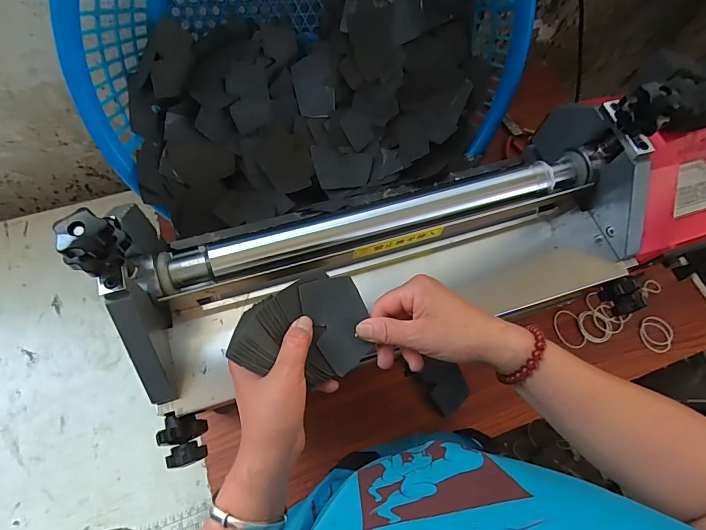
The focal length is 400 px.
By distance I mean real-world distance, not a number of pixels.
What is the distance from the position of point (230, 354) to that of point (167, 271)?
13.4 cm

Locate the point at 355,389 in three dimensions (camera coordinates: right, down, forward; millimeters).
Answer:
(3, 193, 629)

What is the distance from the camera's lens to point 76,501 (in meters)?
0.50

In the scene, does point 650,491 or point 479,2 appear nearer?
point 650,491

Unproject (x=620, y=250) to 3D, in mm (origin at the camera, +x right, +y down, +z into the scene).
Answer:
(305, -17, 470)

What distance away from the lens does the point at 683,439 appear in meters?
0.31

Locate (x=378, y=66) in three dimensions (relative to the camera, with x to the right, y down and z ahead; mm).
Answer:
(35, -281, 573)

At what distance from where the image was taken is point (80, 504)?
0.50 meters

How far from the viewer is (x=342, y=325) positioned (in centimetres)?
35.8

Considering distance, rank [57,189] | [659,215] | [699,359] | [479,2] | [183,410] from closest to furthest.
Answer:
1. [183,410]
2. [659,215]
3. [479,2]
4. [57,189]
5. [699,359]

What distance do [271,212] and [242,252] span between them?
179 millimetres

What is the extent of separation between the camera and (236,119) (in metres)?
0.53

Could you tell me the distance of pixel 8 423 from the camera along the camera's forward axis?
526 mm

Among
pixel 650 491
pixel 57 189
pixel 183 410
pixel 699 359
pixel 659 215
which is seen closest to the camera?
pixel 650 491

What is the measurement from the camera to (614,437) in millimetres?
319

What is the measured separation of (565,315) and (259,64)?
58.8cm

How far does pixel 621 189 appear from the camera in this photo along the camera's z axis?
45.1cm

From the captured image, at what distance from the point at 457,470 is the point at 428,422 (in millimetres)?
301

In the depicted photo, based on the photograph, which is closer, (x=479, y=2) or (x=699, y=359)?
(x=479, y=2)

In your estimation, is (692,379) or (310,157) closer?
(310,157)

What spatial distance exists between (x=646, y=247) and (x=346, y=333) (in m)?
0.42

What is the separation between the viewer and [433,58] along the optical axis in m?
0.59

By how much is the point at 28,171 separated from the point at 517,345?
2.601ft
